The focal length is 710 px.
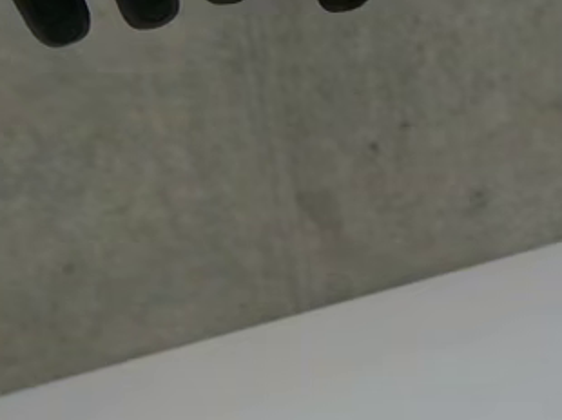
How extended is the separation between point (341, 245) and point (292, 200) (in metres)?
0.07

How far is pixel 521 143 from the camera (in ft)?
2.50

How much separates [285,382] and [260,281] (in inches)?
6.06

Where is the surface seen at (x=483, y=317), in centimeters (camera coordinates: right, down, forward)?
(18.2, 9.7, 62.5)

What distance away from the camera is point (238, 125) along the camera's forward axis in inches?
26.67

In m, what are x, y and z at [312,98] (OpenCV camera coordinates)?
(0.032, -0.108, 0.692)

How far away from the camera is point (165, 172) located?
2.191 feet

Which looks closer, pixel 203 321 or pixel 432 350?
pixel 432 350

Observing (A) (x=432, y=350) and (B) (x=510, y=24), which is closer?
(A) (x=432, y=350)

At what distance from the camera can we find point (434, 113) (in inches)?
28.65

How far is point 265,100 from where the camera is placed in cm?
68.0

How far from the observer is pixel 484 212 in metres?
0.76

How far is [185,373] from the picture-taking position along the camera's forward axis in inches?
24.78

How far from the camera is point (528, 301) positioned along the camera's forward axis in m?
0.64

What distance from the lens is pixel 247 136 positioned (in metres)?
0.68

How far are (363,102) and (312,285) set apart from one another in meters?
0.19

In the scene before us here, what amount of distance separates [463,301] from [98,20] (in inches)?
16.43

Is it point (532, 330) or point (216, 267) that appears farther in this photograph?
point (216, 267)

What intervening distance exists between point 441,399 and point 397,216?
273 millimetres

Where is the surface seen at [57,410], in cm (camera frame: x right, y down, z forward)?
(-18.4, 16.6, 60.9)

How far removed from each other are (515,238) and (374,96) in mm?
234
